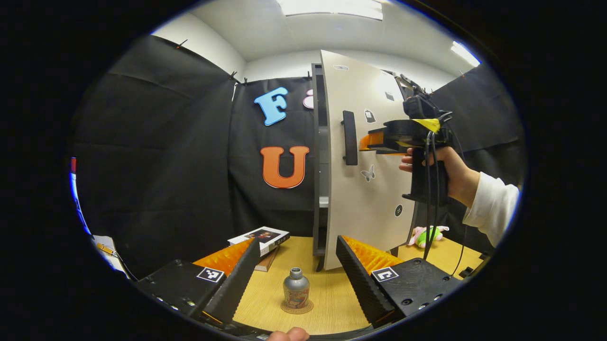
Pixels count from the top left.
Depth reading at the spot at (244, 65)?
Estimated at 151.6 centimetres.
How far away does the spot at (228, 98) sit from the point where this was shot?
Maybe 90.3 centimetres.
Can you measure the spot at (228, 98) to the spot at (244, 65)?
About 128.2 centimetres, straight-line.
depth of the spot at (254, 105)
Looks like 99.2 centimetres.
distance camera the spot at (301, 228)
The depth is 87.2 centimetres.
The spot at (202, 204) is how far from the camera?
Roughly 72.6 centimetres from the viewpoint.
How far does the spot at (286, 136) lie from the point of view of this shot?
Roughly 95.2 centimetres.
